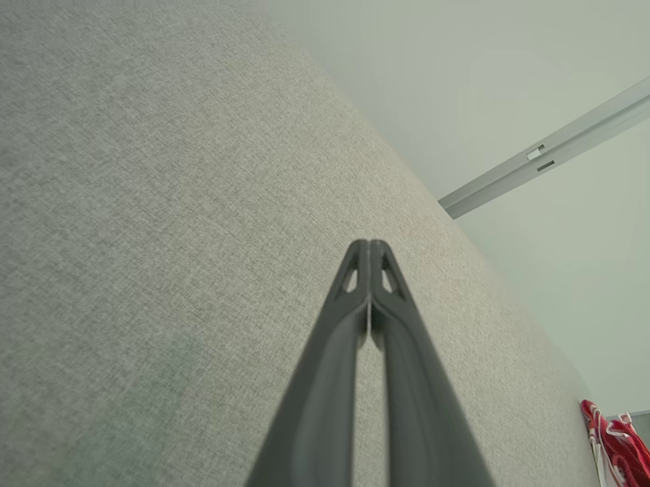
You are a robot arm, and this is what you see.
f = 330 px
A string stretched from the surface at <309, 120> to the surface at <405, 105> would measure 44.1 centimeters.
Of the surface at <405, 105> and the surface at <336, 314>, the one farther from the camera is the surface at <405, 105>.
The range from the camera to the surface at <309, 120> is 29.2 centimeters.
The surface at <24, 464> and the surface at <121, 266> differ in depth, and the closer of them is the surface at <24, 464>.
